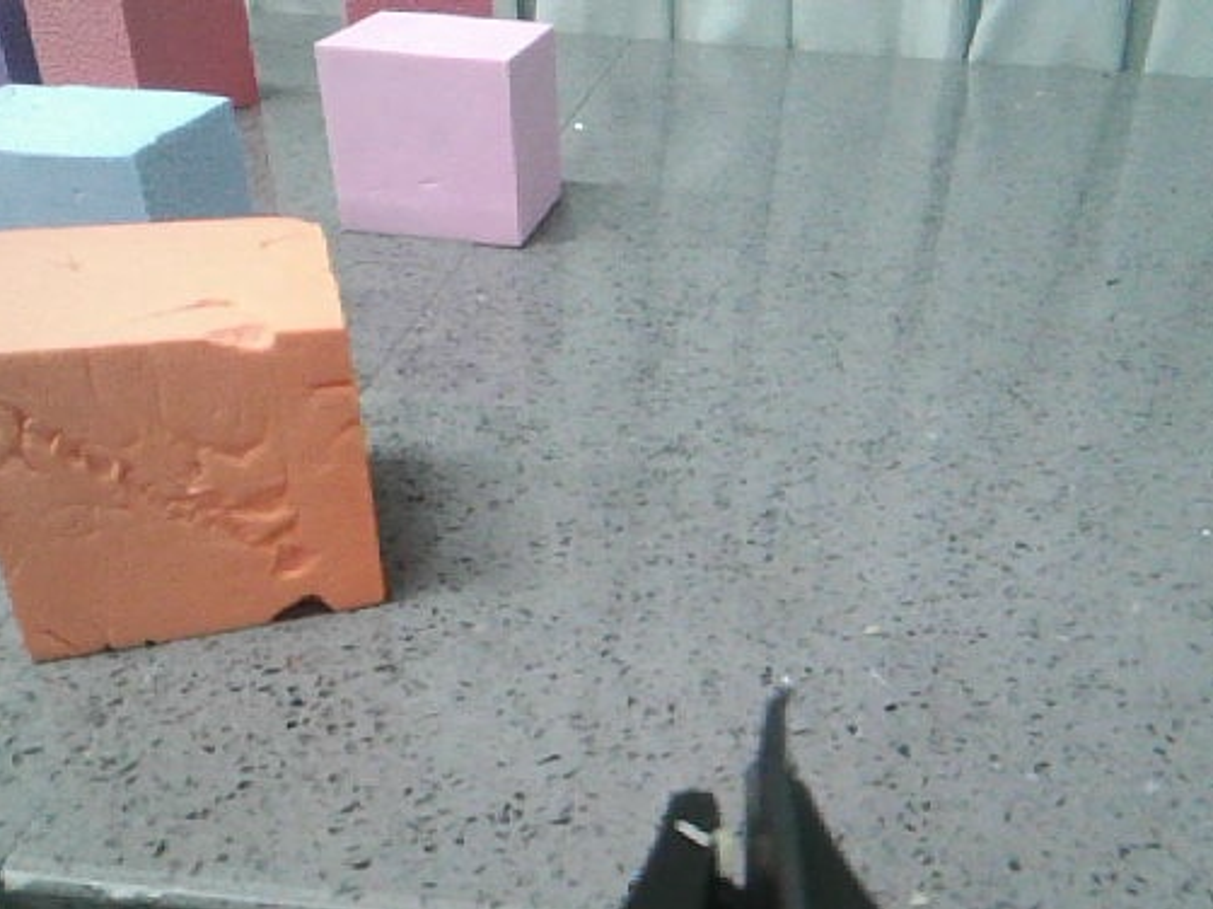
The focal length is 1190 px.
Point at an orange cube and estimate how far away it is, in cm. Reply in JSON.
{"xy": [167, 429], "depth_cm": 20.4}
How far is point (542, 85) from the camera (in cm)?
41.2
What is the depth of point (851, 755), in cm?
20.8
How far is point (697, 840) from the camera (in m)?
0.100
